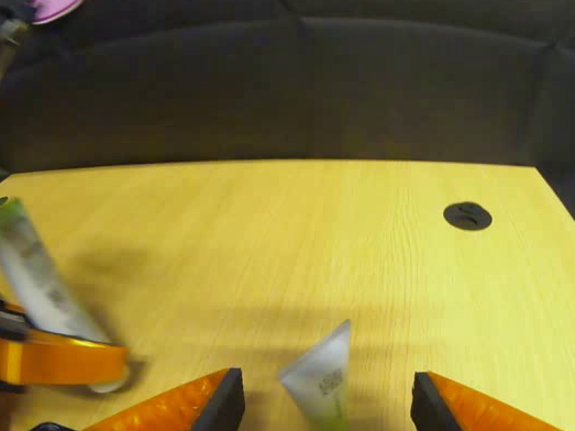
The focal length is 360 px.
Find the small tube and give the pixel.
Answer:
(321, 382)

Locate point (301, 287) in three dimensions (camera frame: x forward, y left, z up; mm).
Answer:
(311, -12, -75)

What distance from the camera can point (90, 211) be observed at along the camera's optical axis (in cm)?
48.5

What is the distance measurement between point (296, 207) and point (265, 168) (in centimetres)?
12.1

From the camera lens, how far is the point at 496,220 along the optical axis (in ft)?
1.13

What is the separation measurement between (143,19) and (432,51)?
355 millimetres

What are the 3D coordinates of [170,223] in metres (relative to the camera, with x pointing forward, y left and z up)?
(0.427, 0.147, -0.012)

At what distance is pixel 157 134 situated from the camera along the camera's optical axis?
514 mm

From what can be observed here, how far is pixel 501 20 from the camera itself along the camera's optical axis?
0.29 metres

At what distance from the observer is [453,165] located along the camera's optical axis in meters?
0.46

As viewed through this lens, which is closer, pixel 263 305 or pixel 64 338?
pixel 64 338

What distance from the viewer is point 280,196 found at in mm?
442

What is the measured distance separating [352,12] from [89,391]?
0.49 m

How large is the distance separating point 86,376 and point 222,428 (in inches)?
5.27

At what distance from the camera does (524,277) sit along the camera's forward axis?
0.27 m

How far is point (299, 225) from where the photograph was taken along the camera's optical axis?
15.30 inches

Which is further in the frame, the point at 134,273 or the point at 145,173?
the point at 145,173

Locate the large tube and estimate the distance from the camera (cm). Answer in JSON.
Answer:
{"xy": [37, 284], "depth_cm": 16.8}

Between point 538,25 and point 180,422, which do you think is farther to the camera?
point 538,25
